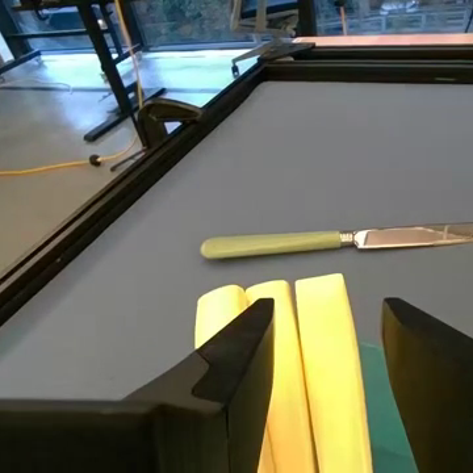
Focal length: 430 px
Operator: Suppose the olive-handled knife located at <363, 242> gets nudged to the right in the picture; would it end up more centred?
(A) yes (B) no
Robot: (B) no
Operator: If a photographer sorted just the olive-handled knife located at <363, 242> and the cream-yellow handles located at <284, 373> into near and far layers, would the olive-handled knife located at <363, 242> go in the foreground or the background?
(A) the foreground (B) the background
Robot: (B) the background
Operator: Does moving the cream-yellow handles located at <284, 373> leftward, as the camera sees it, eat into the gap between it and the olive-handled knife located at <363, 242>?
(A) yes (B) no
Robot: (B) no
